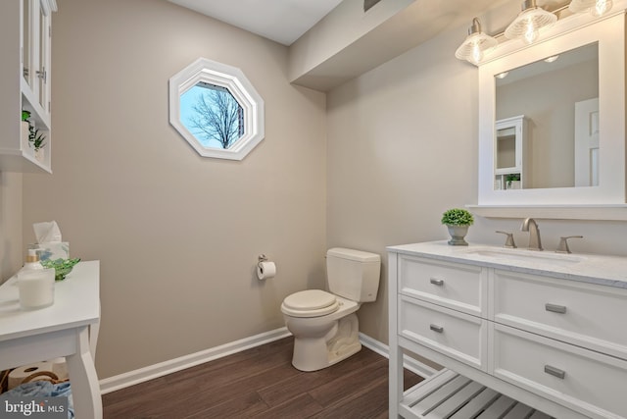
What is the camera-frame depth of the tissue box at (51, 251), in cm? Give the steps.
Opposite edges: (28, 248), (69, 246)
Actual size parallel to the image plane ≈ 19.4 cm
Size in the image = √((69 − 28)² + (248 − 246)²) = 41 px
Focal length ≈ 290 px
Depth = focal length × actual size ÷ size in the image = 290 × 19.4 ÷ 41 = 137.2 cm
